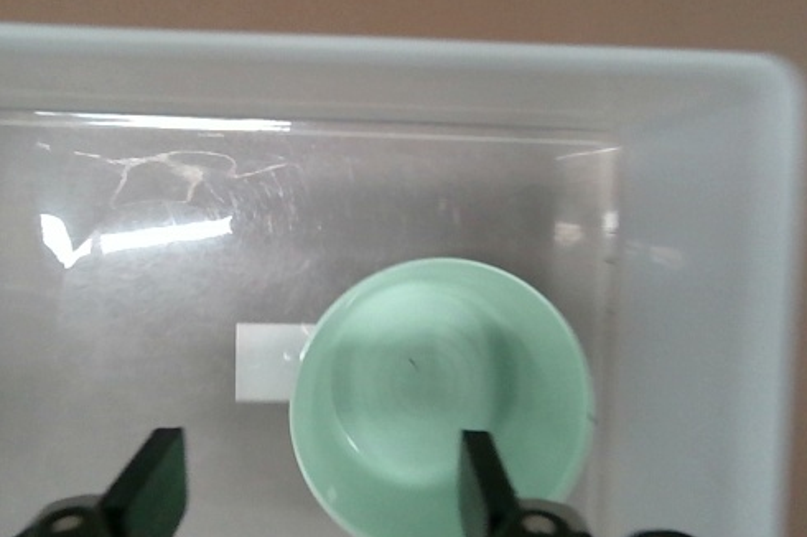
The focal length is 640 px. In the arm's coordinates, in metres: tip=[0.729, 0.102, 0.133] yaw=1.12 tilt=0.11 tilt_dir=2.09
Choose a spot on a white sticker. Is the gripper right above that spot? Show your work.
White sticker: pixel (261, 361)
Where the gripper would land: (321, 386)
Gap right in the image: about -0.027 m
Gap up in the image: about 0.009 m
Image right, in the arm's axes = (cos(yaw), sin(yaw)) = (cos(1.12), sin(1.12)) = (0.436, 0.900)
Image up, in the arm's axes = (-sin(yaw), cos(yaw)) = (-0.900, 0.436)
Move = gap right * image right + gap up * image up = -0.027 * (0.436, 0.900) + 0.009 * (-0.900, 0.436) = (-0.020, -0.020) m
New position = tip + move = (0.729, 0.102) + (-0.020, -0.020) = (0.709, 0.082) m
Distance to move = sqrt((-0.020)^2 + (-0.020)^2) = 0.028 m
Lined up (within 0.02 m)? 0.028 >= 0.02, so no
